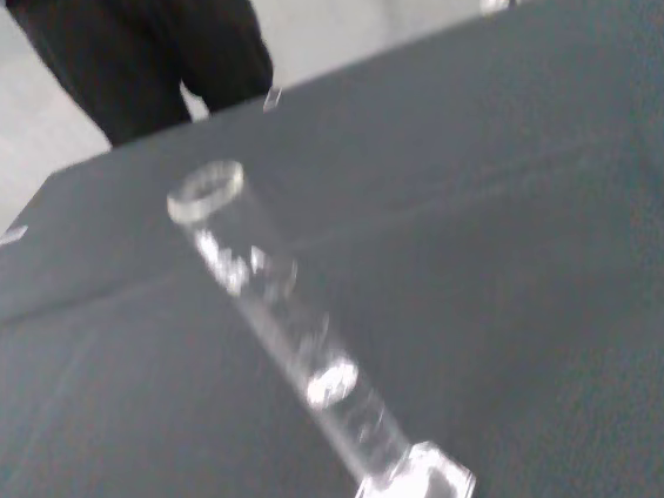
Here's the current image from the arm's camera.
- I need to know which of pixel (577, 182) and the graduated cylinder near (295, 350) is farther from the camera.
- pixel (577, 182)
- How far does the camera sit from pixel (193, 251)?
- 0.632 meters
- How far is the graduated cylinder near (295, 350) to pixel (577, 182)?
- 0.294 meters
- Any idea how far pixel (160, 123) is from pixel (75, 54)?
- 0.195 meters
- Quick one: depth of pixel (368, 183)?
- 0.601 meters
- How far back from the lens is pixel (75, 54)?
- 1.279 meters
